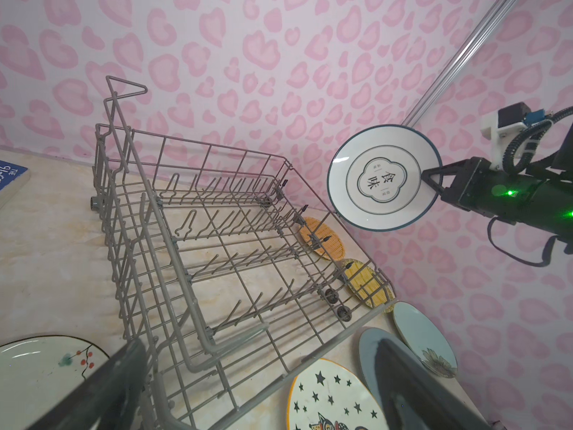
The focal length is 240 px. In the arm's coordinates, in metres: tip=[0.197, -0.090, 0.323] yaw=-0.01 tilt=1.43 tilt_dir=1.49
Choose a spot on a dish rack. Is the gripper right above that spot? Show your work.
Dish rack: pixel (237, 306)
Going straight down, the gripper lands: below the image
Gap right in the image: about 0.109 m
Gap up in the image: about 0.238 m
Image right, in the arm's axes = (cos(yaw), sin(yaw)) = (cos(-0.01), sin(-0.01)) = (1.000, -0.010)
Image up, in the arm's axes = (-sin(yaw), cos(yaw)) = (0.010, 1.000)
Move = gap right * image right + gap up * image up = 0.109 * (1.000, -0.010) + 0.238 * (0.010, 1.000) = (0.111, 0.237) m
Target = tip + move = (0.197, -0.090) + (0.111, 0.237) = (0.308, 0.147) m
Length of the move = sqrt(0.111^2 + 0.237^2) = 0.262 m
Lined up (within 0.02 m)? 0.262 >= 0.02, so no
